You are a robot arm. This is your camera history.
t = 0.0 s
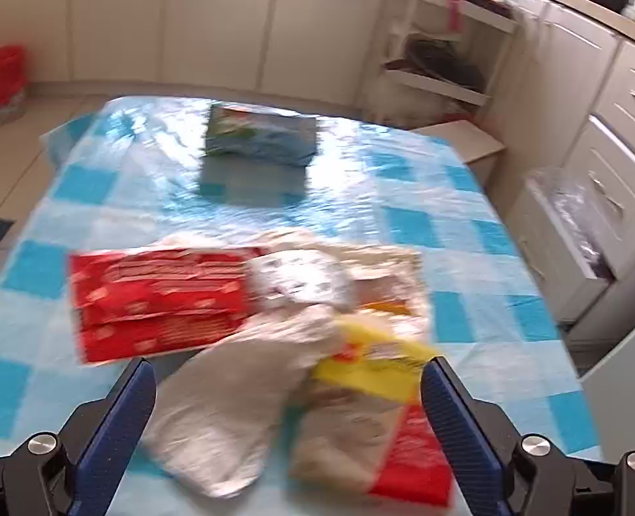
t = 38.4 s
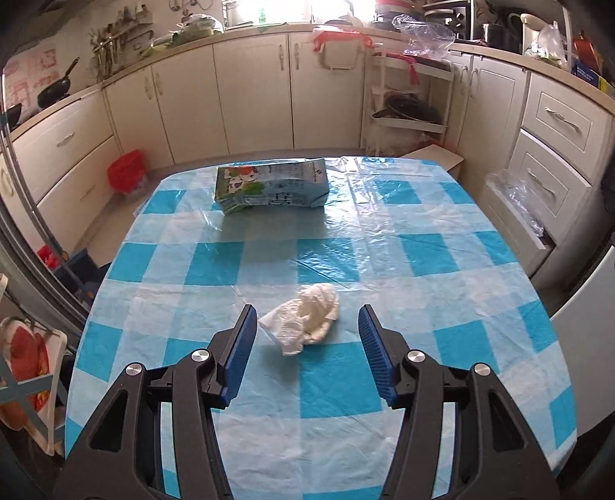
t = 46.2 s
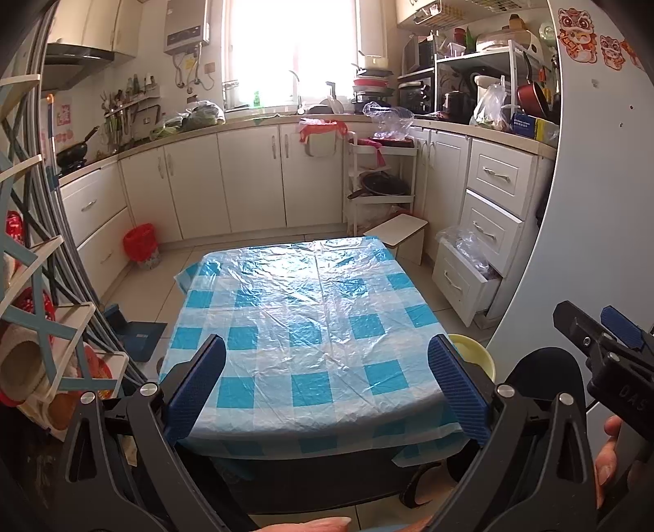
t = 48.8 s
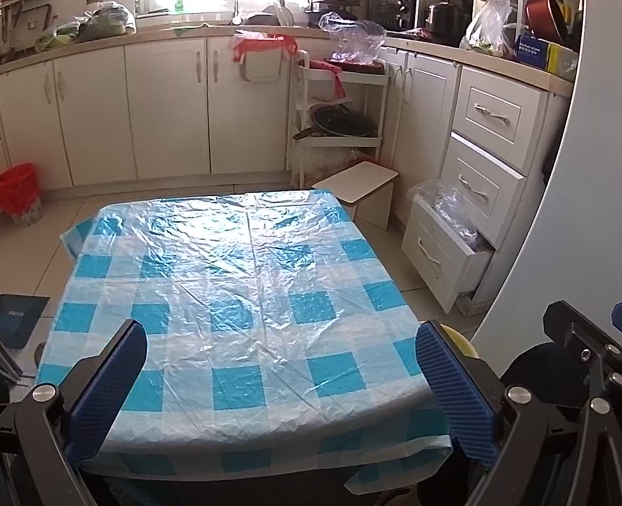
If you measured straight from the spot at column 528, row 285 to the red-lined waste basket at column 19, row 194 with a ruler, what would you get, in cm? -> Around 184.9 cm
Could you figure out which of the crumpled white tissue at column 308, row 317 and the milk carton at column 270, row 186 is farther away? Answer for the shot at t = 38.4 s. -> The milk carton
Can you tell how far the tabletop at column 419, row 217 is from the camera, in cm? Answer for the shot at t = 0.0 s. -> Around 42.8 cm
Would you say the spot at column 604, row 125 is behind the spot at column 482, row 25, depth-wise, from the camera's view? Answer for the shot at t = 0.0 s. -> Nope
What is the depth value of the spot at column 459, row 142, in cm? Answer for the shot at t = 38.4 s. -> Around 82.2 cm
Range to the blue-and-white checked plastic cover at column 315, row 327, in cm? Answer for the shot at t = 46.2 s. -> Around 43.7 cm
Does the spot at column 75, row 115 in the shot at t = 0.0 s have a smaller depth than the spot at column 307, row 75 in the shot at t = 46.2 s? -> Yep
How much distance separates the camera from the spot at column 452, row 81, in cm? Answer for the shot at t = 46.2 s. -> Around 108.8 cm
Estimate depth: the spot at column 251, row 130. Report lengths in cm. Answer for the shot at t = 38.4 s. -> Around 113.3 cm
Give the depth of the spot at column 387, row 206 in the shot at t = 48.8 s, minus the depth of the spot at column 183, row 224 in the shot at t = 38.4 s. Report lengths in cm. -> 108.5 cm
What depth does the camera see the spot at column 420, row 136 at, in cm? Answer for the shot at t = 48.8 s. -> Around 112.3 cm
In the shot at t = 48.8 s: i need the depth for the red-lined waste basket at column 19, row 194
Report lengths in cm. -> Around 107.5 cm
